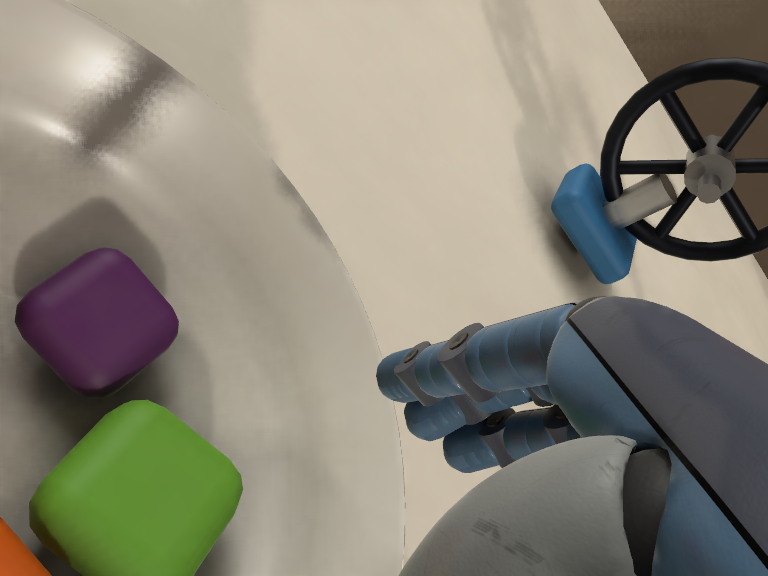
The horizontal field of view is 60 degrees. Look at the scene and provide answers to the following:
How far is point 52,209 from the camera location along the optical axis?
0.760 ft

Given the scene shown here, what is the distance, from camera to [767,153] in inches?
78.86

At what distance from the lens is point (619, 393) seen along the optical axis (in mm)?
91

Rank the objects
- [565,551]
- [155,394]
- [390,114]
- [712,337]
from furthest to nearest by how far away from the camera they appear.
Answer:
[390,114], [155,394], [712,337], [565,551]

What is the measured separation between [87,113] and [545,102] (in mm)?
563

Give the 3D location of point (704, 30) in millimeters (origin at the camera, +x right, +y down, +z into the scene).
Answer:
(915, -735, 1909)

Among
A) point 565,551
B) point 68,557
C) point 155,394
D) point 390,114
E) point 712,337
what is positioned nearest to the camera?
point 565,551

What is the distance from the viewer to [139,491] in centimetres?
19.2

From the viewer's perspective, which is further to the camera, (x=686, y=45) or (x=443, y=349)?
(x=686, y=45)

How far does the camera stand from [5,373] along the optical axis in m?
0.21

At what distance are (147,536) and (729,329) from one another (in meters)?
0.87

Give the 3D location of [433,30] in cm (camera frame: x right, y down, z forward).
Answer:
(4.2, -21.9, 56.8)

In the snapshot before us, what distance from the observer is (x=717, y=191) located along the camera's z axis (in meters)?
0.48

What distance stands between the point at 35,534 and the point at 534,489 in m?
0.16

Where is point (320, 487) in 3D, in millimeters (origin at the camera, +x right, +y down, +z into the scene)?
(-23, 72, 242)

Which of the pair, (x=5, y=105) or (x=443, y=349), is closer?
(x=443, y=349)

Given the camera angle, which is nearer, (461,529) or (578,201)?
(461,529)

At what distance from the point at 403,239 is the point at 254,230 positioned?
0.17 meters

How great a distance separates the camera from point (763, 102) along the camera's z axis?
48.3 cm

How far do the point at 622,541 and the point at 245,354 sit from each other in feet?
0.67

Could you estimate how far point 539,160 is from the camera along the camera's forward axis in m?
0.63

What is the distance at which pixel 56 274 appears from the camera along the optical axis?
0.21m

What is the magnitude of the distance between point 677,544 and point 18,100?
0.23 meters
